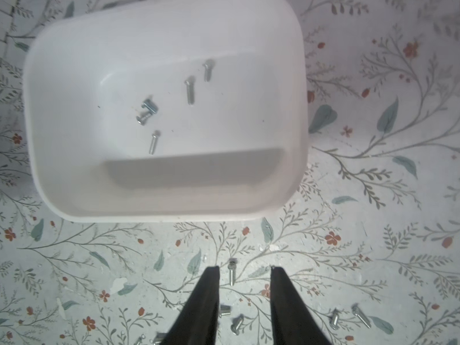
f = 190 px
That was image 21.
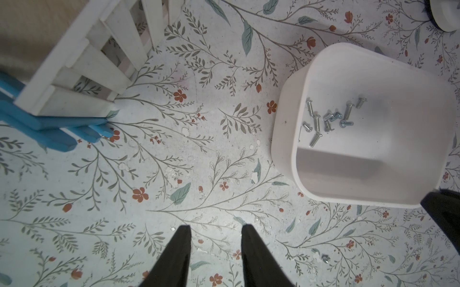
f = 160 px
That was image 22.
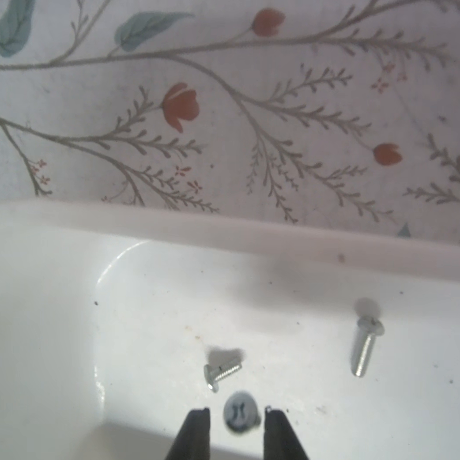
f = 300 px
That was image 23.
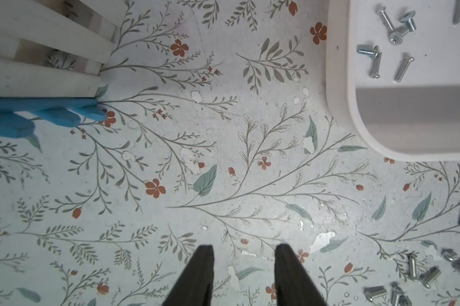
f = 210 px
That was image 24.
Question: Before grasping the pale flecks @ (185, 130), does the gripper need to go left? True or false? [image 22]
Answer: True

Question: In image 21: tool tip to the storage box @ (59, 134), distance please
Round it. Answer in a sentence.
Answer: Distance from the claw tips to the storage box @ (59, 134) is estimated at 9 in.

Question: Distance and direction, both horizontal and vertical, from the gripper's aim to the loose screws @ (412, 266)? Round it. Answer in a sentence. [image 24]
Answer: The sideways and vertical offset from the gripper's axis to the loose screws @ (412, 266) is 7 in right and 5 in down.

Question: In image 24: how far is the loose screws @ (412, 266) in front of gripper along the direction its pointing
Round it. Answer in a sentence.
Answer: Looking down the gripper's axis, the fingertips are behind the loose screws @ (412, 266) by 3 in.

